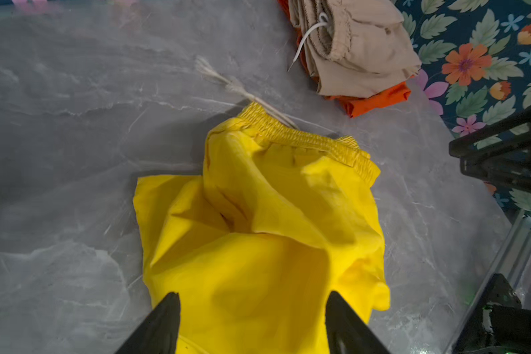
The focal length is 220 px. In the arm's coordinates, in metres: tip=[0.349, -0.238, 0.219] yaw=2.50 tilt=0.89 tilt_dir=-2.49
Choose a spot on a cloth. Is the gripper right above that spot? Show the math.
Cloth: at (248, 261)
Where the gripper would land: (210, 290)
Gap right in the picture ≈ 0.029 m
Gap up in the picture ≈ 0.022 m
Picture right, in the arm's axes = (cos(yaw), sin(yaw)) = (cos(2.50), sin(2.50)) = (-0.801, 0.598)
Picture up, in the arm's axes = (-sin(yaw), cos(yaw)) = (-0.598, -0.801)
Move = gap right * picture right + gap up * picture up = 0.029 * (-0.801, 0.598) + 0.022 * (-0.598, -0.801) = (-0.036, 0.000) m
Target = tip + move = (0.349, -0.238) + (-0.036, 0.000) = (0.313, -0.238) m
Distance to move = sqrt((-0.036)^2 + 0.000^2) = 0.036 m
Lined up (within 0.02 m)? 0.036 >= 0.02, so no
